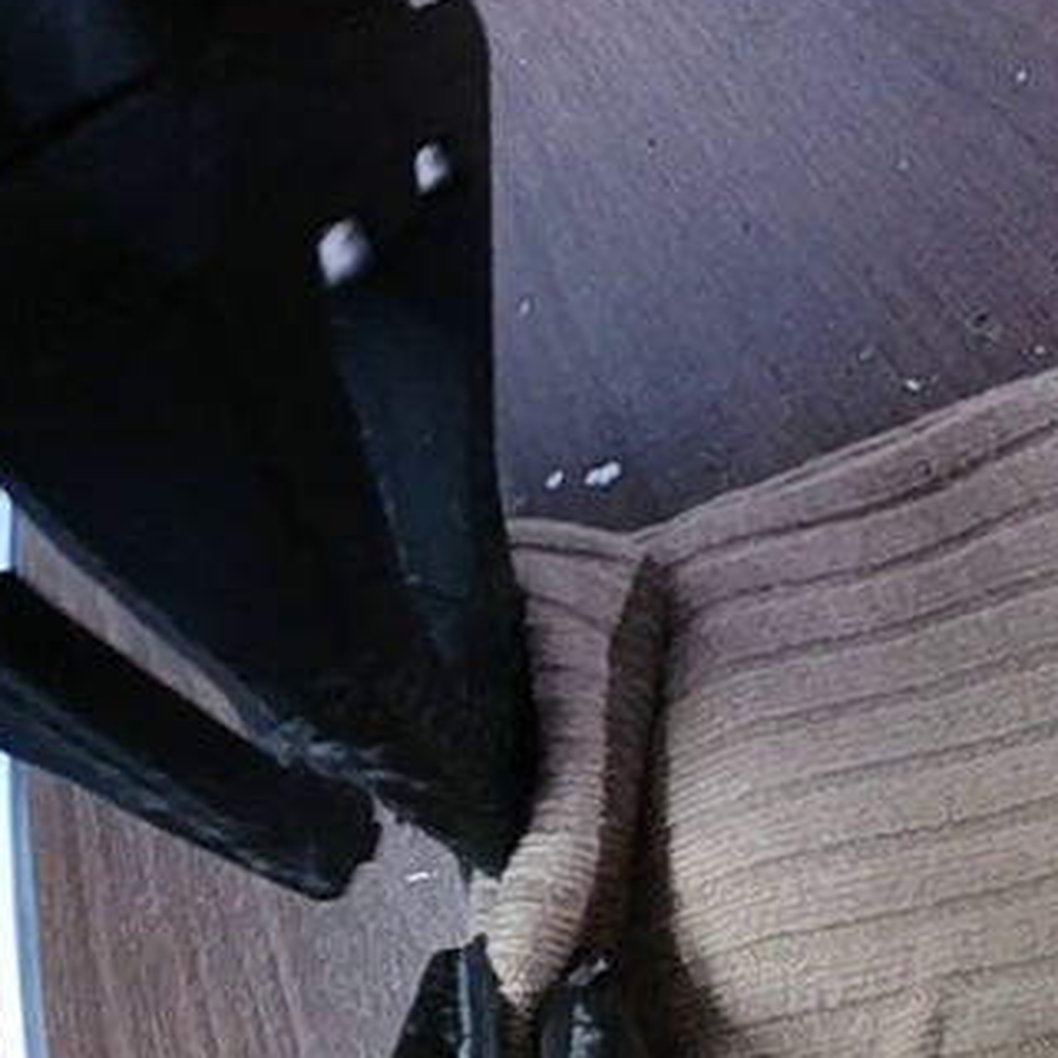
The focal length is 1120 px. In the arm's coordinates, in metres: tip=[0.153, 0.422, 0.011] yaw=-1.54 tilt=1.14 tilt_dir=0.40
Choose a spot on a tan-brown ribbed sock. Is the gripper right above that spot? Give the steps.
Tan-brown ribbed sock: pixel (1043, 814)
Where the gripper would land: (576, 999)
Offset right in the image ≈ 0.046 m
Offset up in the image ≈ 0.011 m
Image right, in the arm's axes = (cos(yaw), sin(yaw)) = (cos(-1.54), sin(-1.54)) = (0.031, -1.000)
Image up, in the arm's axes = (-sin(yaw), cos(yaw)) = (1.000, 0.031)
Move = offset right * image right + offset up * image up = 0.046 * (0.031, -1.000) + 0.011 * (1.000, 0.031) = (0.012, -0.046) m
Target = tip + move = (0.153, 0.422) + (0.012, -0.046) = (0.165, 0.376) m
Length of the move = sqrt(0.012^2 + (-0.046)^2) = 0.048 m
Lined up (within 0.02 m)? 0.048 >= 0.02, so no
